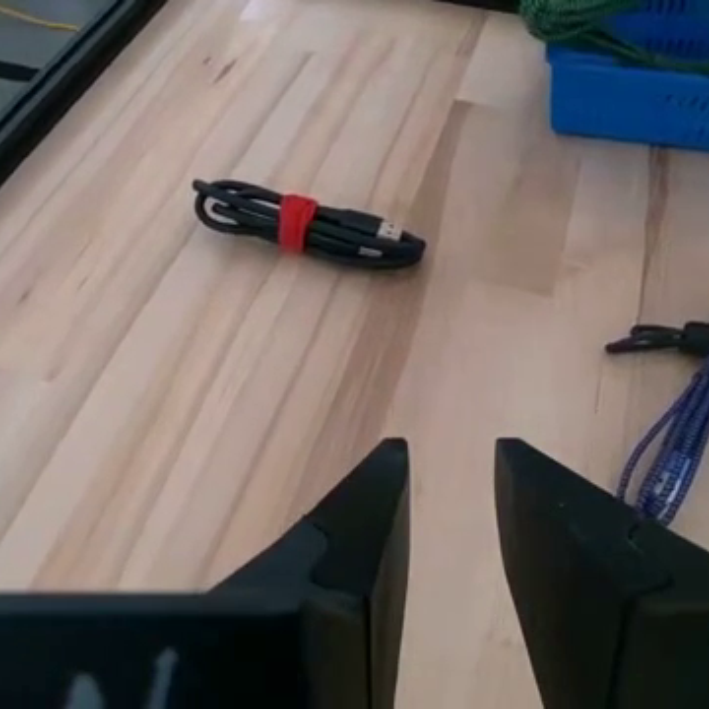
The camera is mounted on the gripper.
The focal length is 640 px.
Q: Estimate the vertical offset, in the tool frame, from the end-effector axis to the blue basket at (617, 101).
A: Up 7.1 centimeters
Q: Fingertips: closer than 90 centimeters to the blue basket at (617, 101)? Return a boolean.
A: True
